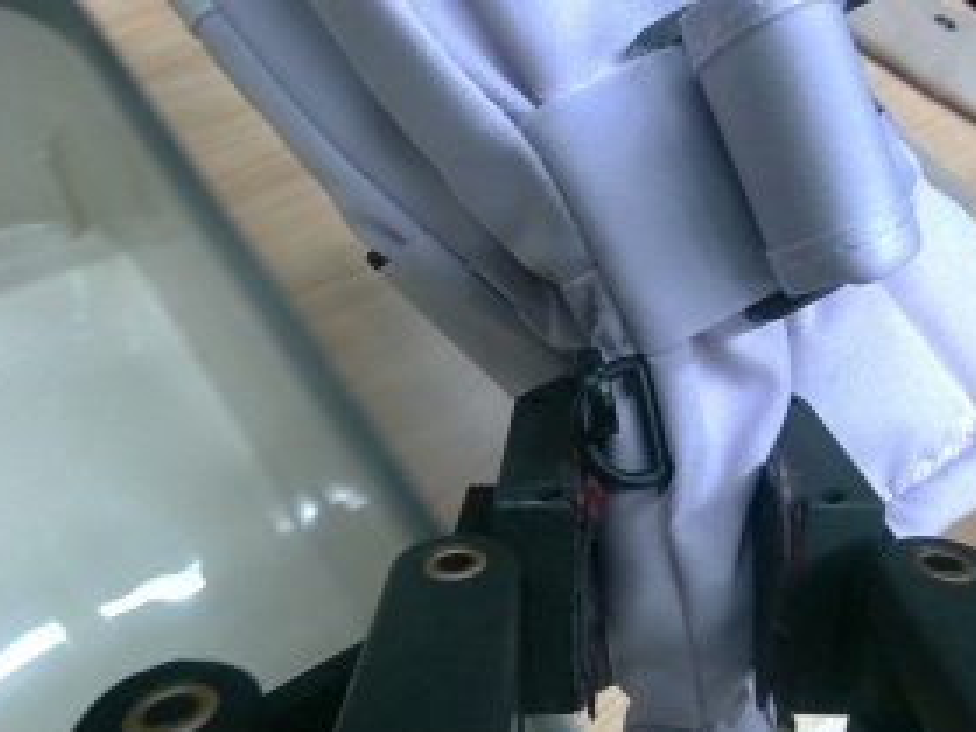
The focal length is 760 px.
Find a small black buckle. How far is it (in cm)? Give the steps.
Position in the image: (596, 422)
Edges: (604, 363), (632, 489)
Apparent span = √((632 − 604)² + (489 − 363)²) = 129 px
True span ≈ 1.5 cm
Depth = focal length × true span ÷ apparent span = 760 × 1.5 ÷ 129 = 8.8 cm
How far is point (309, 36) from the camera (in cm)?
8.2
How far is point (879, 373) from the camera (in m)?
0.101
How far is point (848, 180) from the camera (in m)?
0.071
